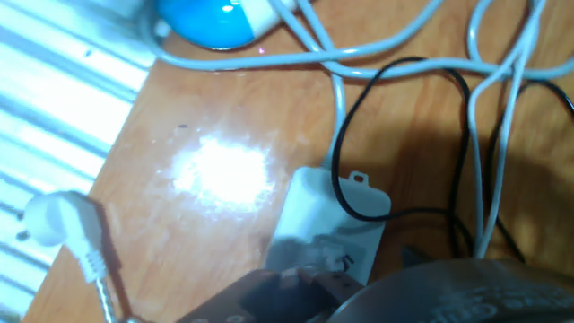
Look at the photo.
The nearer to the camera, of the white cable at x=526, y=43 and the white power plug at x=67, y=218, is the white power plug.
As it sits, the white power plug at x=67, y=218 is 3cm tall.
